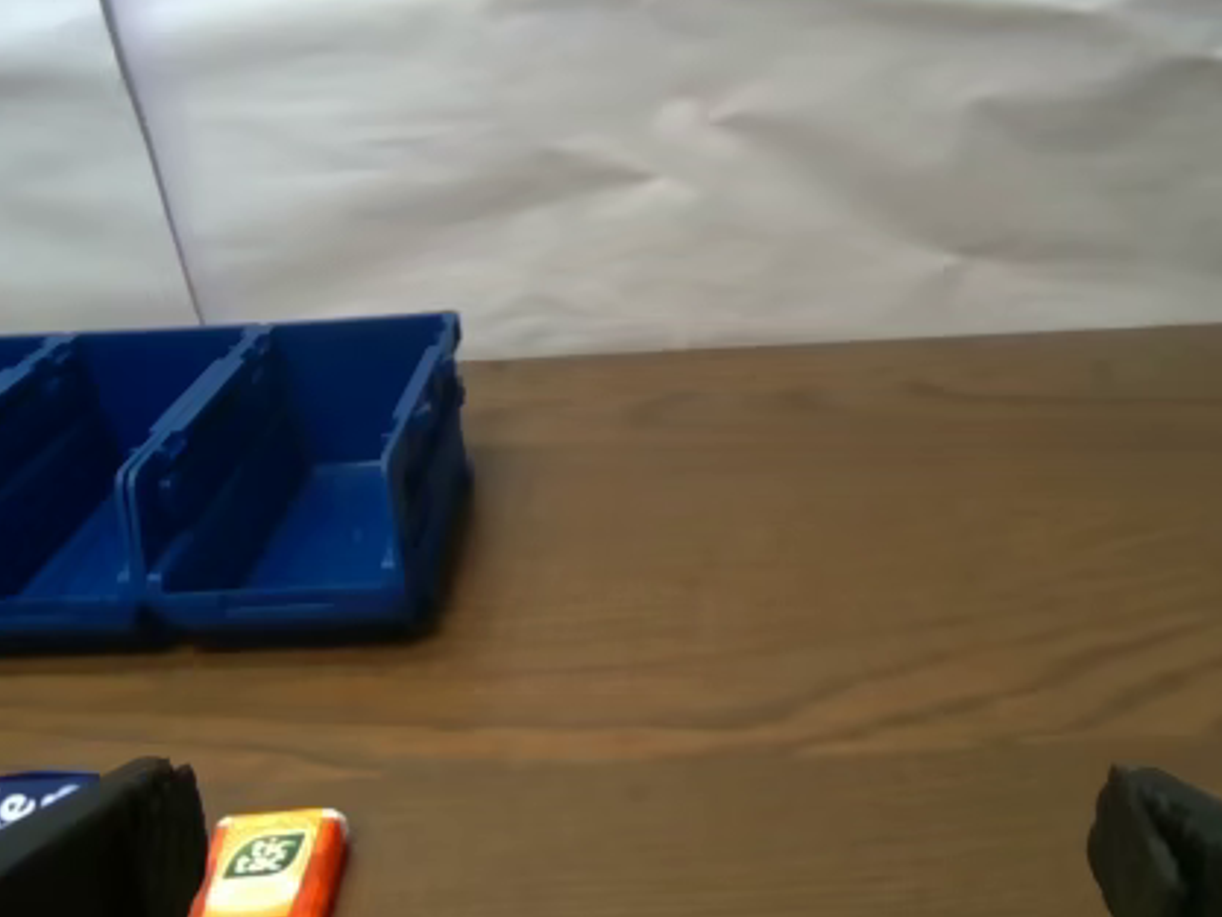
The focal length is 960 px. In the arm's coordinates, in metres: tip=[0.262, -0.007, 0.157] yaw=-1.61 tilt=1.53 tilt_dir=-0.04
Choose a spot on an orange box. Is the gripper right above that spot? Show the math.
Orange box: at (268, 874)
Going straight down, the gripper lands: below the picture
Error right in the picture ≈ -0.119 m
Error up in the picture ≈ 0.101 m
Picture right, in the arm's axes = (cos(yaw), sin(yaw)) = (cos(-1.61), sin(-1.61)) = (-0.039, -0.999)
Picture up, in the arm's axes = (-sin(yaw), cos(yaw)) = (0.999, -0.039)
Move = error right × picture right + error up × picture up = -0.119 × (-0.039, -0.999) + 0.101 × (0.999, -0.039) = (0.106, 0.115) m
Target = tip + move = (0.262, -0.007) + (0.106, 0.115) = (0.368, 0.108) m
Length of the move = √(0.106² + 0.115²) = 0.156 m
Lined up (within 0.02 m)? 0.156 ≥ 0.02, so no
